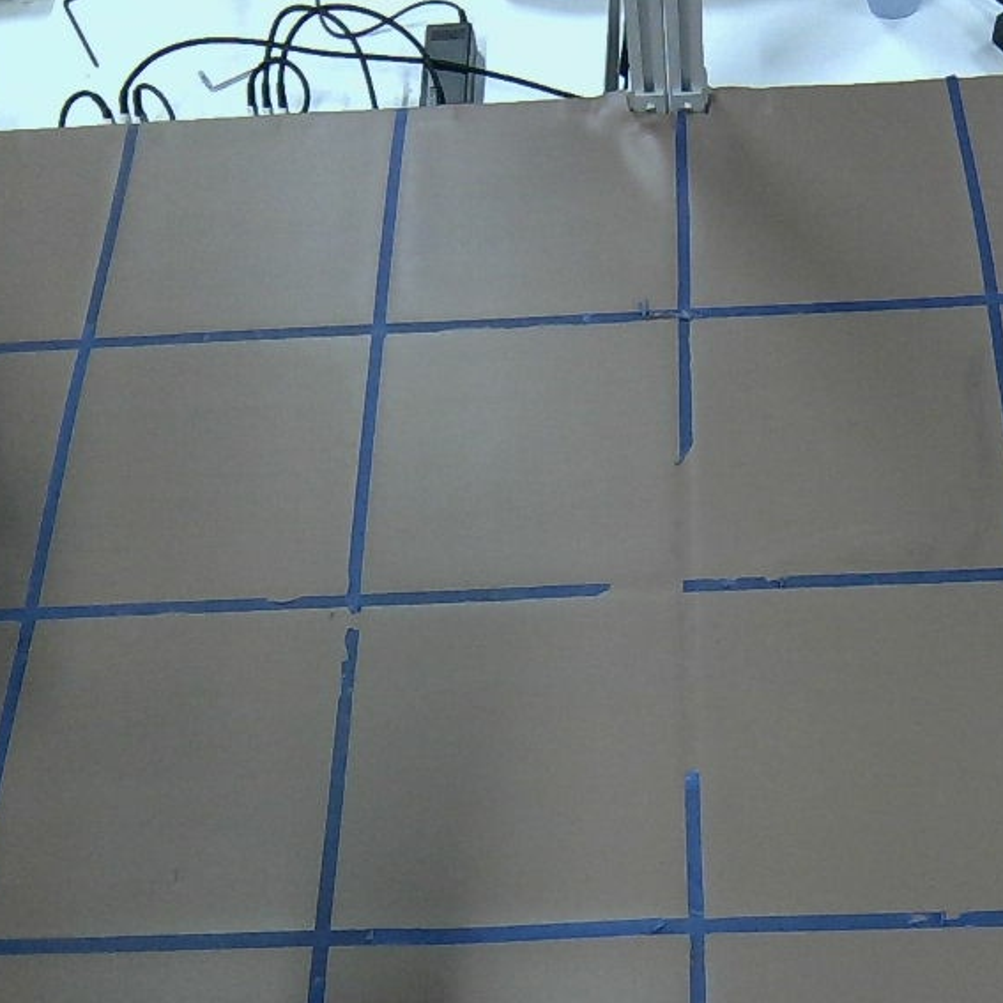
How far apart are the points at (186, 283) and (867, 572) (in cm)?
61.4
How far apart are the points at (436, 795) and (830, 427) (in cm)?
39.8
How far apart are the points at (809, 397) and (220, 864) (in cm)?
53.9
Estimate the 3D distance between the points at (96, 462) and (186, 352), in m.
0.12
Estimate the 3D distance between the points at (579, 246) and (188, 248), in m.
0.33
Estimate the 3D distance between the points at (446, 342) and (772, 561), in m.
0.32
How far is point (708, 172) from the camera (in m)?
1.04
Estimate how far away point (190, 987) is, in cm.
78.6
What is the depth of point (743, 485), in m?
0.91
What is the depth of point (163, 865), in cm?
82.2
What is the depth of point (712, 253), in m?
1.00
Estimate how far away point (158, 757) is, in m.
0.86
